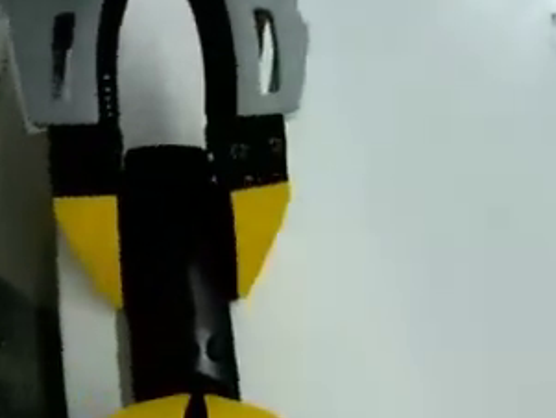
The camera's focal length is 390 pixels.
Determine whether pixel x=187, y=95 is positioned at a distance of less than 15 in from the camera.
yes
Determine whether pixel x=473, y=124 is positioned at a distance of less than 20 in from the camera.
yes
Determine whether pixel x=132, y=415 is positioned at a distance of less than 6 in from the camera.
yes
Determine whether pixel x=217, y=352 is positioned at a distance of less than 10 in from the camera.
yes
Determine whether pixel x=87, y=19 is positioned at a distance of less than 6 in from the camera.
yes
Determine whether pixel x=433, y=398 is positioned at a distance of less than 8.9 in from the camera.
yes
